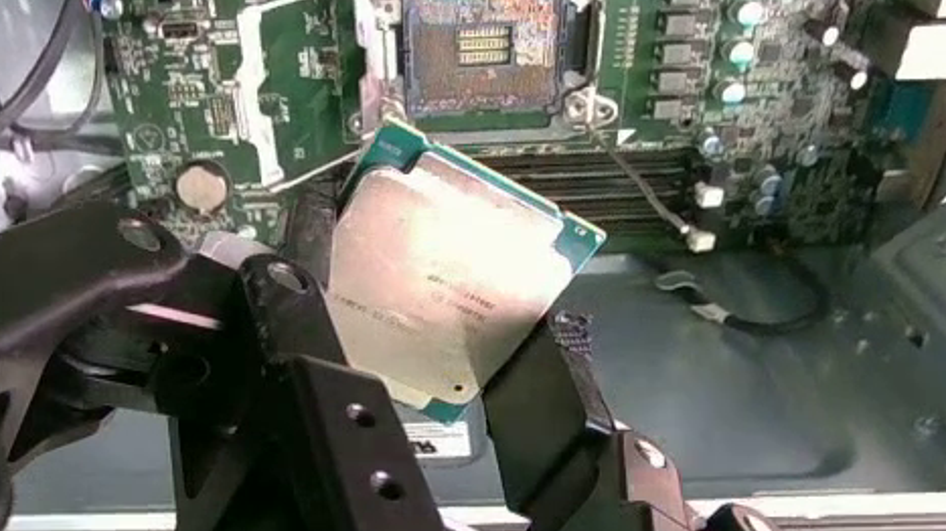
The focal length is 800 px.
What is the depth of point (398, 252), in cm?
14.2
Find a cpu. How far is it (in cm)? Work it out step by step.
Position in the image: (454, 286)
Edges: (335, 223), (530, 331)
Span in the image = √((530 − 335)² + (331 − 223)²) = 223 px
Actual span ≈ 4.2 cm
Distance from the camera = focal length × actual span ÷ span in the image = 800 × 4.2 ÷ 223 = 15.1 cm
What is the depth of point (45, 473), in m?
0.248
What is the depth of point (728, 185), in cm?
32.3
